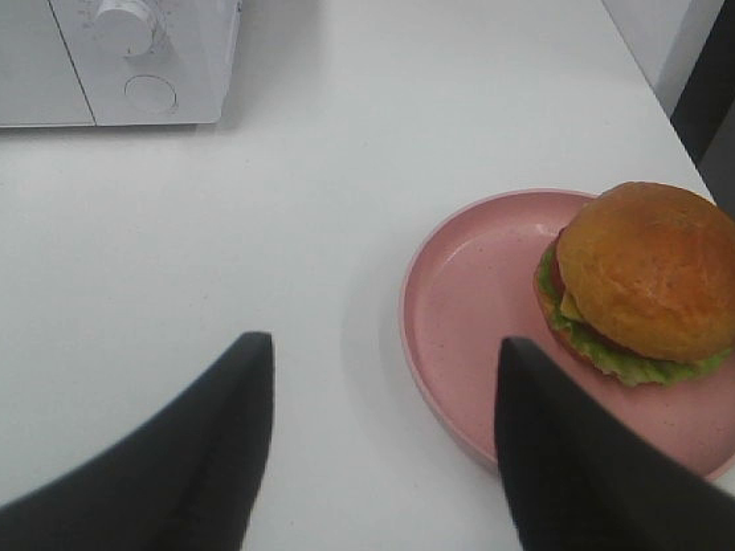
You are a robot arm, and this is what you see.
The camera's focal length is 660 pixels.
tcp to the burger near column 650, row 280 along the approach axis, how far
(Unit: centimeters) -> 19.4
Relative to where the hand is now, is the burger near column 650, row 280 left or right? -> right
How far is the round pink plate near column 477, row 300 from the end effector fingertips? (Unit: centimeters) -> 29.7
